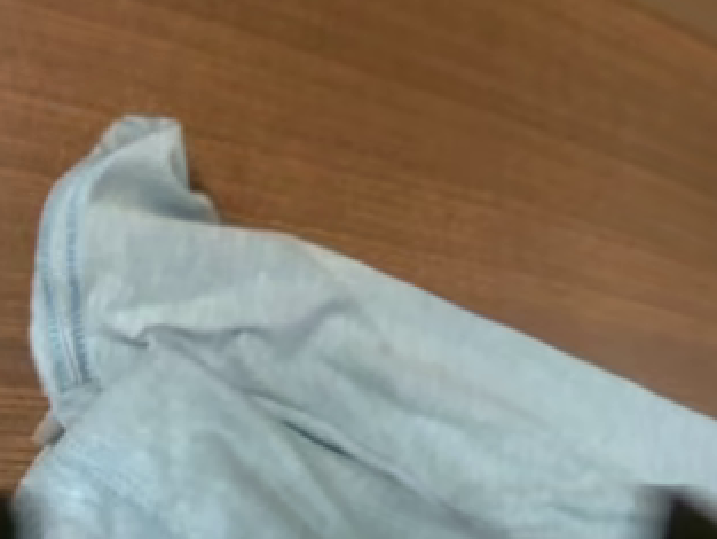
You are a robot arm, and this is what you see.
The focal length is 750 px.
How distant is pixel (438,170) from pixel (163,423)?
A) 0.10 m
B) 0.07 m
C) 0.15 m
D) 0.23 m
=> C) 0.15 m
How far into the scene is pixel (154,113), counting from the camera?
A) 0.26 m
B) 0.12 m
C) 0.55 m
D) 1.15 m
=> A) 0.26 m
Pixel (136,65) is how far from the camera?
A) 0.67 m
B) 0.42 m
C) 0.26 m
=> C) 0.26 m
Compare the depth of pixel (227,402) and pixel (438,170). Which is farther?
A) pixel (438,170)
B) pixel (227,402)
=> A) pixel (438,170)
Work out how far pixel (337,219) is from the camera's viewpoint.
A) 0.54 m
B) 0.29 m
C) 0.08 m
D) 0.15 m
=> B) 0.29 m
